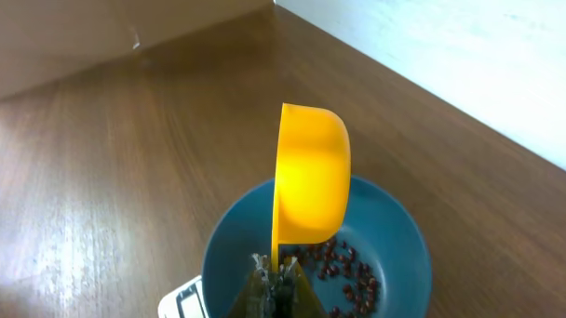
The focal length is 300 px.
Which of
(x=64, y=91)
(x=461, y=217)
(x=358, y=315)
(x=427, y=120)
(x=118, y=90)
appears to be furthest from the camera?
(x=64, y=91)

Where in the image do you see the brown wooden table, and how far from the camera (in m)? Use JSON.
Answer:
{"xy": [126, 162], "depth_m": 0.501}

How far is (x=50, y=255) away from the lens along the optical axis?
15.34 inches

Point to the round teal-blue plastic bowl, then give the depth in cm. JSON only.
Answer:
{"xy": [410, 245], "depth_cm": 23.3}

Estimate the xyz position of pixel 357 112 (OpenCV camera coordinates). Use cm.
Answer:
(12.3, -7.8, 50.0)

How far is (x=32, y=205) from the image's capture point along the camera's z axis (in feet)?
1.51

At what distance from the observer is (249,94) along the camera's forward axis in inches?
23.12

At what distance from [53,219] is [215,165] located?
0.25 metres

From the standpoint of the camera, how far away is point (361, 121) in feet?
1.58

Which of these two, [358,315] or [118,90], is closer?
[358,315]

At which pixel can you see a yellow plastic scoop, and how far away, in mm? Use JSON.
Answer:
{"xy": [311, 176], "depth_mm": 108}

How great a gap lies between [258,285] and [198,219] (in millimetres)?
341

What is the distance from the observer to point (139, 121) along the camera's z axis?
1.911 feet

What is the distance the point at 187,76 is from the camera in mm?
680

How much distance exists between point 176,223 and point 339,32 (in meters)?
0.54

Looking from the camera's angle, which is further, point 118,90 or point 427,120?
point 118,90

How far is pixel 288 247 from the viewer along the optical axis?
30.2 cm

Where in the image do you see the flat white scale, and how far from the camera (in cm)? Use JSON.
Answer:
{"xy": [184, 307], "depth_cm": 30.0}

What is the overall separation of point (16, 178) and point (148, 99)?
26.7 cm

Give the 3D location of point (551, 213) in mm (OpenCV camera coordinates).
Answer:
(293, 59, 327)

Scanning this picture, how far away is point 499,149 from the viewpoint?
0.40 m
